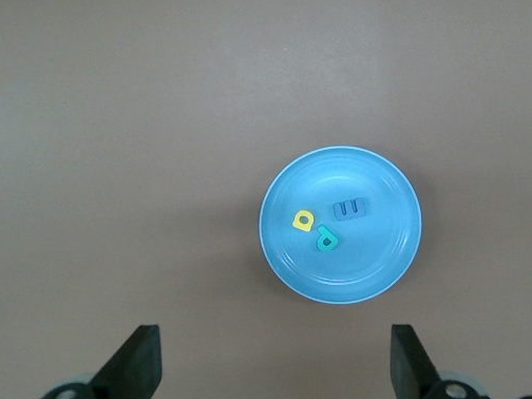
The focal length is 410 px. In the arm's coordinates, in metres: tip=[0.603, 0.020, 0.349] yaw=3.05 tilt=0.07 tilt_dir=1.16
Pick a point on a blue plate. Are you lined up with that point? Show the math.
Blue plate: pixel (339, 221)
Going straight down, the gripper lands at: (300, 187)
Offset right in the picture ≈ 0.048 m
Offset up in the picture ≈ -0.045 m
Picture right, in the arm's axes = (cos(yaw), sin(yaw)) = (cos(3.05), sin(3.05)) = (-0.996, 0.091)
Picture up, in the arm's axes = (-sin(yaw), cos(yaw)) = (-0.091, -0.996)
Move = offset right * picture right + offset up * picture up = 0.048 * (-0.996, 0.091) + (-0.045) * (-0.091, -0.996) = (-0.044, 0.049) m
New position = tip + move = (0.603, 0.020) + (-0.044, 0.049) = (0.559, 0.069) m
Distance to move = sqrt((-0.044)^2 + 0.049^2) = 0.066 m
Lined up (within 0.02 m)? 0.066 >= 0.02, so no
